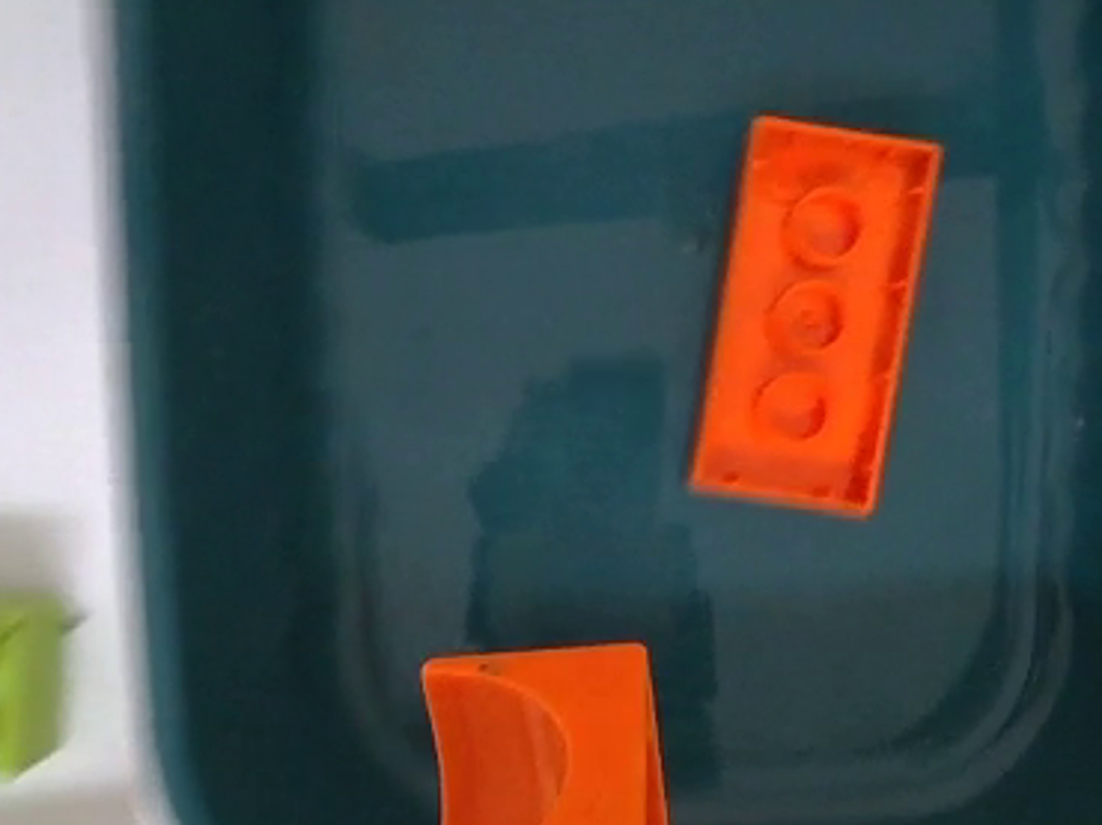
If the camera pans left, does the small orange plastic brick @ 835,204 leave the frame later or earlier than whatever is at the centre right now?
earlier
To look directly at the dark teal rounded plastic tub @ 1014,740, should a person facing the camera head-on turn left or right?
left
